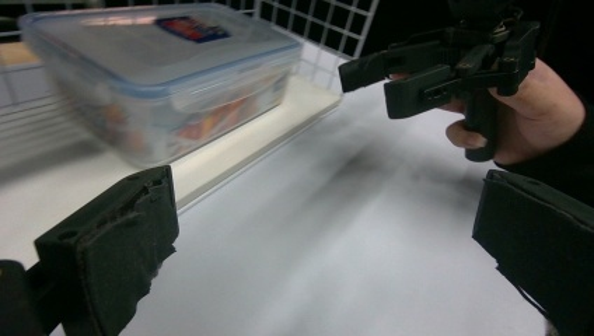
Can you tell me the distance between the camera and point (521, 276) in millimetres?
76

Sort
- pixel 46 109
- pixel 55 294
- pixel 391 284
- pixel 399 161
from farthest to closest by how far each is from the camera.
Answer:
pixel 399 161 > pixel 46 109 > pixel 391 284 > pixel 55 294

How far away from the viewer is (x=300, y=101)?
1.180 ft

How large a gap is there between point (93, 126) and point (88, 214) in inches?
7.56

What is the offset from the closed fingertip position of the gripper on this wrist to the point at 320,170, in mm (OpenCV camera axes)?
(12, -6, 176)

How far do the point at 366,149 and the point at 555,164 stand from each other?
16.4 cm

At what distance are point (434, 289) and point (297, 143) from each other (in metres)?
0.179

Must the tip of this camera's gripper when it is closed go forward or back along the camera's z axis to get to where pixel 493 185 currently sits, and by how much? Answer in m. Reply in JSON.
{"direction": "back", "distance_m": 0.030}

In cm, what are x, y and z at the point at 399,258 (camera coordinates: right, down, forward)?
(7.8, 6.8, 22.9)

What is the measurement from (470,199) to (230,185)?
24.0 centimetres

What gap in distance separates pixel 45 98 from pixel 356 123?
1.018ft

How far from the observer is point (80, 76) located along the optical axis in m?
0.184

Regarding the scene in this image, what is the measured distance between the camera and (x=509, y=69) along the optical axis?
18.2cm

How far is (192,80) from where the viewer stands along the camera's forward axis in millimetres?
196

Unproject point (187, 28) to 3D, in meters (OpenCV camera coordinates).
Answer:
(-0.092, -0.117, 0.252)

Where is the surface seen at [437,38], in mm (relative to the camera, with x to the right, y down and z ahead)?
(118, -109, 253)

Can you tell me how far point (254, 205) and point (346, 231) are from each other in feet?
0.245

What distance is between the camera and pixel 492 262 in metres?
0.247

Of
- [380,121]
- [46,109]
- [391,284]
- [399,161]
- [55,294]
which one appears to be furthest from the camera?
[380,121]

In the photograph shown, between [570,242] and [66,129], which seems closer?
[570,242]

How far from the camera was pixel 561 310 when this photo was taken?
2.67 inches

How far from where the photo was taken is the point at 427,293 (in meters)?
0.210

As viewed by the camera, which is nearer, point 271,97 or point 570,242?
point 570,242

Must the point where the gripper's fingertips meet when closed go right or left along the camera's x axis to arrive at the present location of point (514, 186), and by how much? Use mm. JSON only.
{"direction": "right", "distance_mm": 47}

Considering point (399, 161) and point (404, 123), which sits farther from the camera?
point (404, 123)

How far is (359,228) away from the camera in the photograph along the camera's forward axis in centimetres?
24.3

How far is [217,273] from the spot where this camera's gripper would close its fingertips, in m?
0.109
